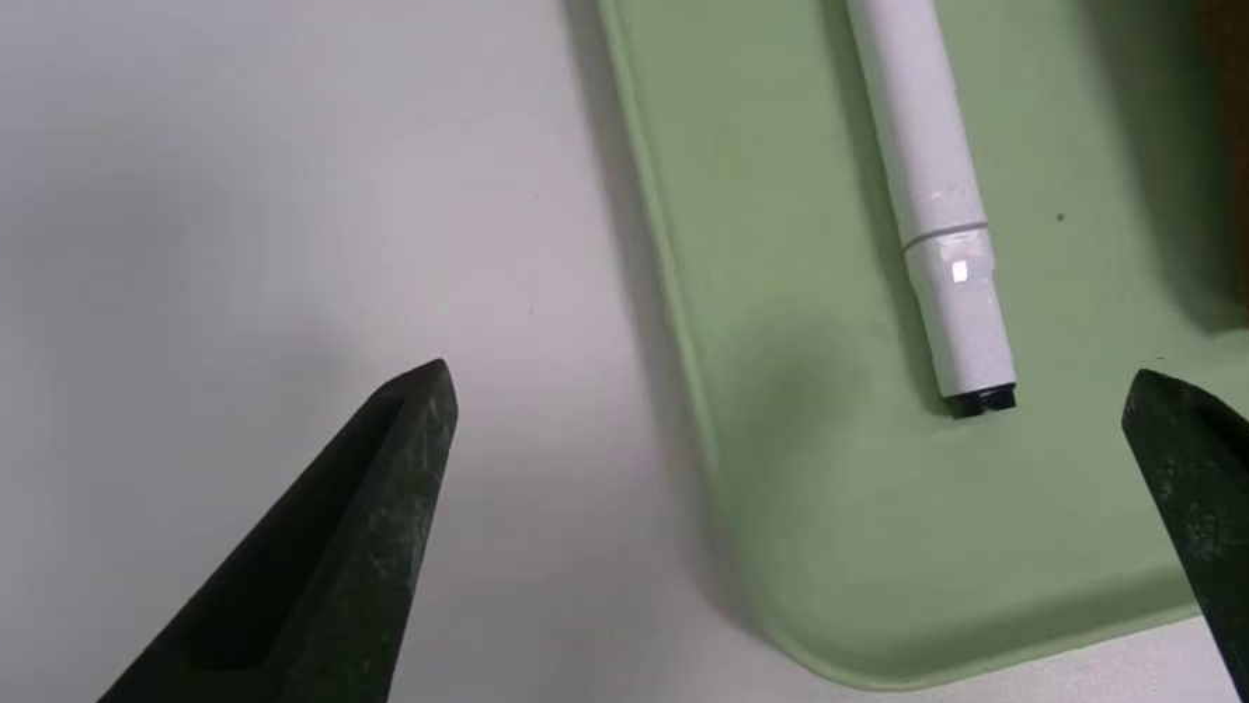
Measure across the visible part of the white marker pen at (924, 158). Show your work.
Physical size ≈ 1.6 cm
Endpoints: (885, 167), (968, 148)
Size in the image = √((968 - 885)² + (167 - 148)²) = 85 px
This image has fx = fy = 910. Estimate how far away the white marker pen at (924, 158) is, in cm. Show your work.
Distance from the camera = focal length · physical size / size in the image = 910 · 1.6 / 85 = 17.1 cm
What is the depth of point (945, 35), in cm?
19.2
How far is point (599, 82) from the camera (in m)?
0.19
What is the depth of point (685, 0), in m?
0.19
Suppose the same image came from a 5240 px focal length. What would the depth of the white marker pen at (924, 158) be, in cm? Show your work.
Distance from the camera = focal length · physical size / size in the image = 5240 · 1.6 / 85 = 98.6 cm
